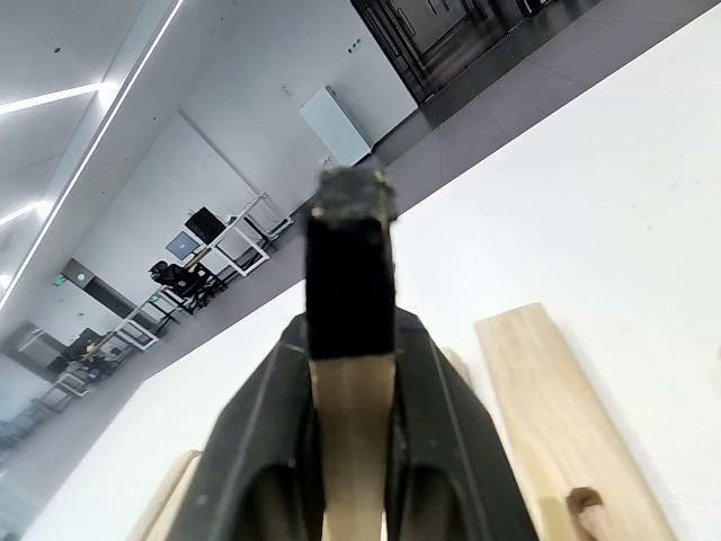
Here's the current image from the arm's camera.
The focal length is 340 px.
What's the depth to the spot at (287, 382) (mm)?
63 mm
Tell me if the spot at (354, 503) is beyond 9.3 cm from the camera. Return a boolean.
false
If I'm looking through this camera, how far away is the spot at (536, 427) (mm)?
132 mm
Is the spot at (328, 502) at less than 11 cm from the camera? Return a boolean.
true
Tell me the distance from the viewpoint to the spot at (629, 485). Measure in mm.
102 mm
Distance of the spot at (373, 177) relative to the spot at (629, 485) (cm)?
11.9 cm
